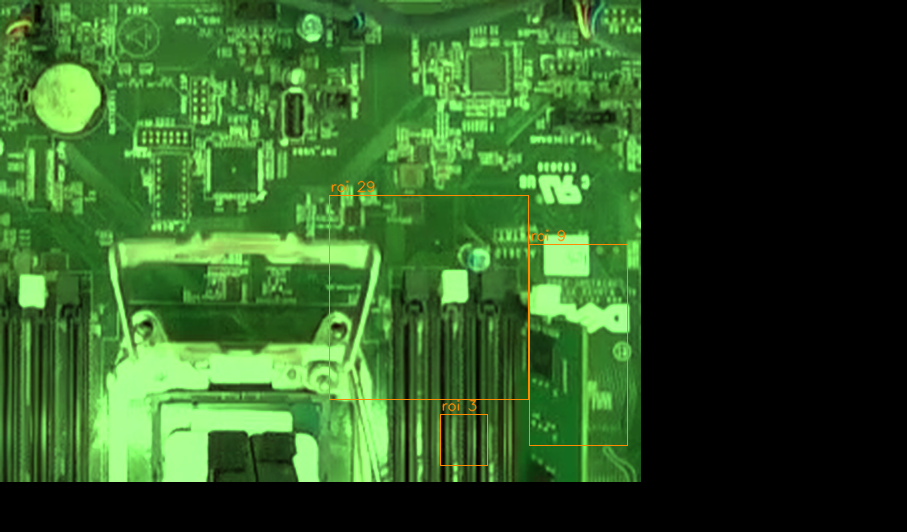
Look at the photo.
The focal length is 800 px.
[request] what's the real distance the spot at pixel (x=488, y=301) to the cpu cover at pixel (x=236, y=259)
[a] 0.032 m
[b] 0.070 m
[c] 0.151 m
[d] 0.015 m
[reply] b
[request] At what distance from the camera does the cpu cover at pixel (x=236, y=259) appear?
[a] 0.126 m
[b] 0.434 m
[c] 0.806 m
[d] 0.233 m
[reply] d
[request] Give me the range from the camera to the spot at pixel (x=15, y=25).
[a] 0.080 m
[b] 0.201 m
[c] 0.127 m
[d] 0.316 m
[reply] b
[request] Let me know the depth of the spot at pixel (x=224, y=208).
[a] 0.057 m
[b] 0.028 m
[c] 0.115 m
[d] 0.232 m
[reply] d
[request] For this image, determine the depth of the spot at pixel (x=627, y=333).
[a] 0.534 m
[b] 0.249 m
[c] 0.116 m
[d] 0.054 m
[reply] b
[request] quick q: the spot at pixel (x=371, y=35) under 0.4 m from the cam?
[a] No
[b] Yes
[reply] b
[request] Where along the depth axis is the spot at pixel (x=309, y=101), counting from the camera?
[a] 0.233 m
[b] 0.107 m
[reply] a
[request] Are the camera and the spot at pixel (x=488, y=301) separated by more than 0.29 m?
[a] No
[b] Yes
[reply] a
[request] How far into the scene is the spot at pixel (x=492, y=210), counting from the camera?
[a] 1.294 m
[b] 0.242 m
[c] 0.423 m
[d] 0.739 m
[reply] b
